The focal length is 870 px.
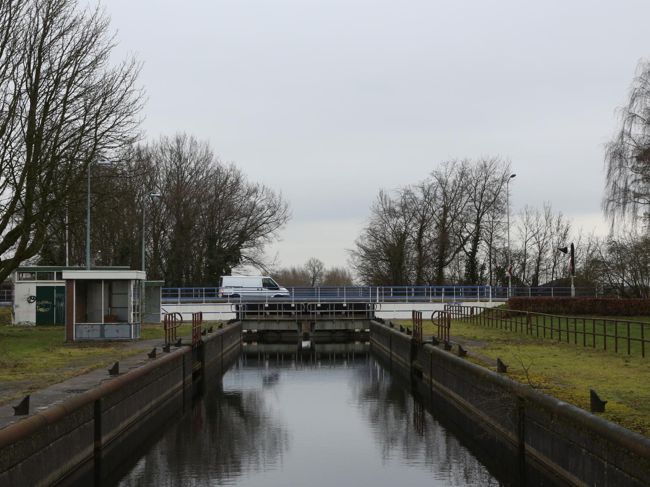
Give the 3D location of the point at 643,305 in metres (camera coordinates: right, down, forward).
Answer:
(16.64, 3.23, 45.93)

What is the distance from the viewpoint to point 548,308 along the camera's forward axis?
4907 cm

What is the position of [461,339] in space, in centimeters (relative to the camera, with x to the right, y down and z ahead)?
(474, 335, 3038)

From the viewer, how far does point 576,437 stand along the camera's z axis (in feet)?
40.5

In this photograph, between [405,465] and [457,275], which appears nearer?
[405,465]

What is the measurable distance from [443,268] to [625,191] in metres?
26.5

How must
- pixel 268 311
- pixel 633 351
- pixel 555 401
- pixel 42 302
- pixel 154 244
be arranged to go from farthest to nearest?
pixel 154 244, pixel 268 311, pixel 42 302, pixel 633 351, pixel 555 401

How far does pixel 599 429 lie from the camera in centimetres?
1114

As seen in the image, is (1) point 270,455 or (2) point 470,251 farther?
(2) point 470,251

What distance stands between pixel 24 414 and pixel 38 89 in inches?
883

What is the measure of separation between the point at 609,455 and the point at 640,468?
110 centimetres

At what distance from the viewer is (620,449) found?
414 inches

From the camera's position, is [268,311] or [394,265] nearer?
[268,311]

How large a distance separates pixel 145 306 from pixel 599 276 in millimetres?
31013

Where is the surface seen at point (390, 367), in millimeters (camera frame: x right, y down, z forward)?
(2603, 4961, 34879)

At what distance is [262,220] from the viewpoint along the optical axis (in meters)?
68.8

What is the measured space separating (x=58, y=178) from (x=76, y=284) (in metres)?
4.65

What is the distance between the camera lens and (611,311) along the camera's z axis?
4724cm

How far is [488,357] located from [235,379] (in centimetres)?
1092

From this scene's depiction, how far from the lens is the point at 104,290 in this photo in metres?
30.0

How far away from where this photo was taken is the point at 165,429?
19268mm

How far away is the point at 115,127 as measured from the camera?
107ft

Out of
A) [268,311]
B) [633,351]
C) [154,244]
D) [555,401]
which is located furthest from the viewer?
[154,244]
